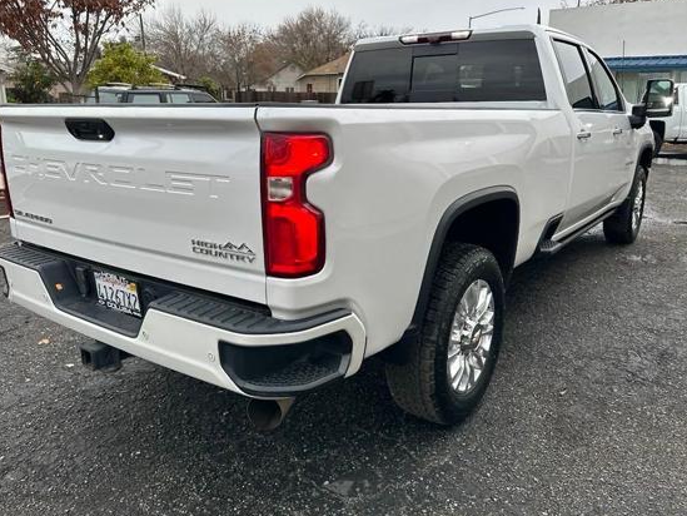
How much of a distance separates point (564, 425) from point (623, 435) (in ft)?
0.87

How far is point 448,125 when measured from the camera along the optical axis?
2.49m

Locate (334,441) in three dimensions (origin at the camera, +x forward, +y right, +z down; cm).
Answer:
(286, -4, 88)

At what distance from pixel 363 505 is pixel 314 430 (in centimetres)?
60

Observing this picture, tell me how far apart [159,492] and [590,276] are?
4273mm

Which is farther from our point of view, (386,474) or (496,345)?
(496,345)

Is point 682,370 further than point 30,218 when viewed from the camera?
Yes

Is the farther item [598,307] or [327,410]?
[598,307]

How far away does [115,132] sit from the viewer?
232 centimetres

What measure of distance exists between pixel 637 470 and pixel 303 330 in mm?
1714

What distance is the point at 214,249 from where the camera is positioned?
2084 mm

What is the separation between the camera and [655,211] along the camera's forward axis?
28.3ft

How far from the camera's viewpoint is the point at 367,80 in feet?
15.1

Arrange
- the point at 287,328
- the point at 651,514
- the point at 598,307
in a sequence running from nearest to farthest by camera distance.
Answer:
the point at 287,328 < the point at 651,514 < the point at 598,307

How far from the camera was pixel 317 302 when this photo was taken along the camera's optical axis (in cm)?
198

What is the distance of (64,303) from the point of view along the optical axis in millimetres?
2661

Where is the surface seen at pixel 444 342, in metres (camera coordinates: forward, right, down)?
(2.61, 0.45, 0.37)

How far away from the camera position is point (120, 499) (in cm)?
246

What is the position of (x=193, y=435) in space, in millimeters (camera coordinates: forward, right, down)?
(2904, -738, 868)

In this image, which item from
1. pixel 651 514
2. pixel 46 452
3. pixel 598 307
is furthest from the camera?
pixel 598 307

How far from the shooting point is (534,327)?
4.21 m

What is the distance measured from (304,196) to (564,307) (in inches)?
132

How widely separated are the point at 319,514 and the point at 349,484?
8.9 inches
